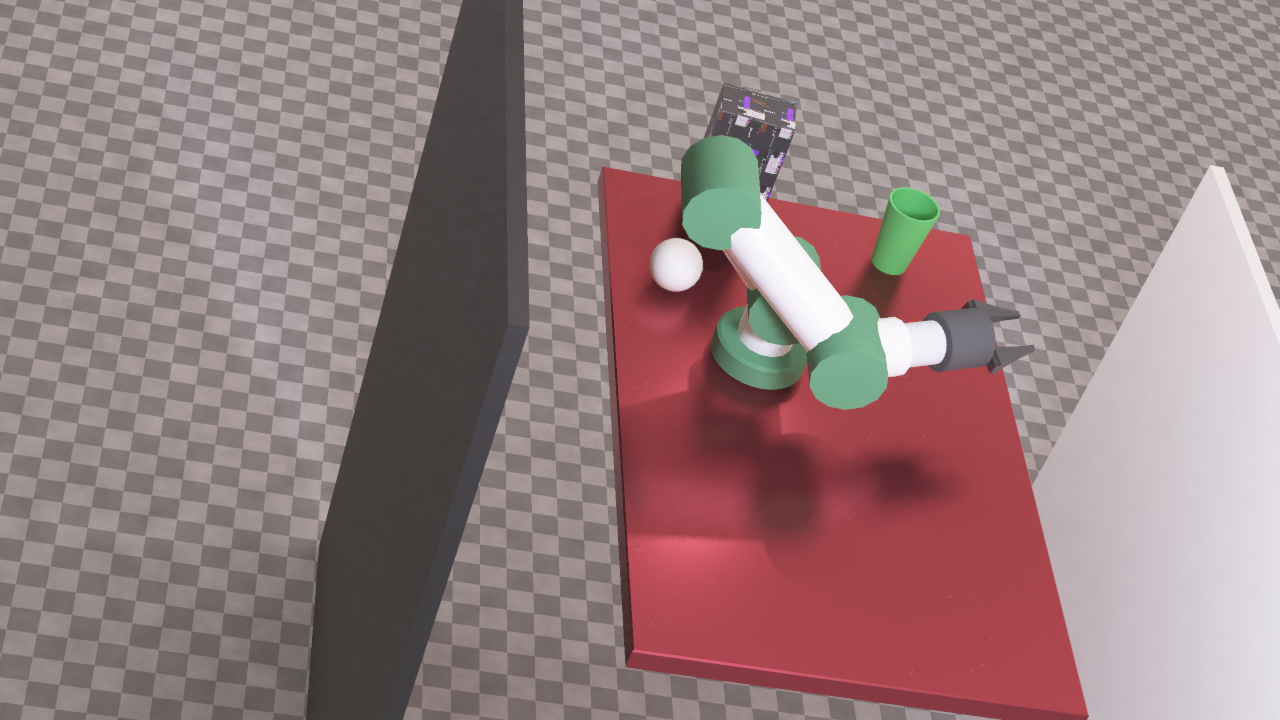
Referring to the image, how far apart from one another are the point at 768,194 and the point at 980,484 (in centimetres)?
47.9

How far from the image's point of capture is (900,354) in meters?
2.63

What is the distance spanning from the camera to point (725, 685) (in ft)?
11.44

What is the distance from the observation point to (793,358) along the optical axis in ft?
8.99

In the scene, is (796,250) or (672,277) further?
(672,277)

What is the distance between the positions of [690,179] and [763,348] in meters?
0.26

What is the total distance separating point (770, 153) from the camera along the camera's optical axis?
286.5 centimetres

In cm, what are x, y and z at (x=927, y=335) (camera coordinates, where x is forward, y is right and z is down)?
(266.0, 34.0, -2.9)

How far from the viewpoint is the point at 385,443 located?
9.265ft

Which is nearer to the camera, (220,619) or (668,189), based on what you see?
(668,189)

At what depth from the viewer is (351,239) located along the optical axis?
4.02 metres

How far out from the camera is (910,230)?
2.92m

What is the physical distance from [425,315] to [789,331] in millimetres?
433

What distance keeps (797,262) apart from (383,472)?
59.6 centimetres

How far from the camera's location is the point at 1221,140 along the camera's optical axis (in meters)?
5.10

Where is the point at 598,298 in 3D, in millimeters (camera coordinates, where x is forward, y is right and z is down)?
(4089, -76, -112)

